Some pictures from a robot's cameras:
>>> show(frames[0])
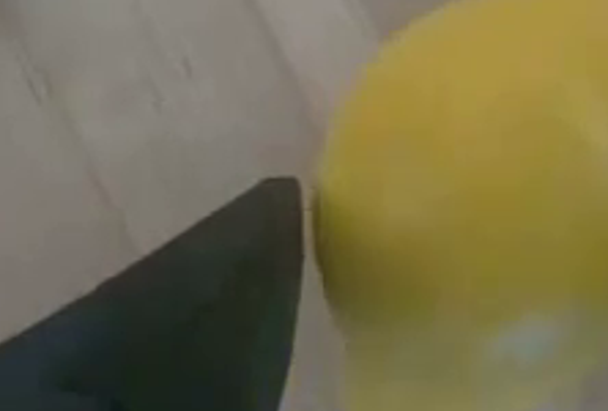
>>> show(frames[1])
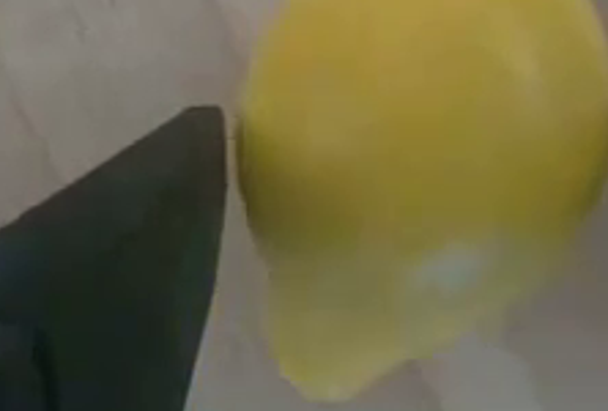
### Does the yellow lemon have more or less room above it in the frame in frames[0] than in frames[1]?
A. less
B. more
B

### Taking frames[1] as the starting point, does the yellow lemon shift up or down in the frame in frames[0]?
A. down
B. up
A

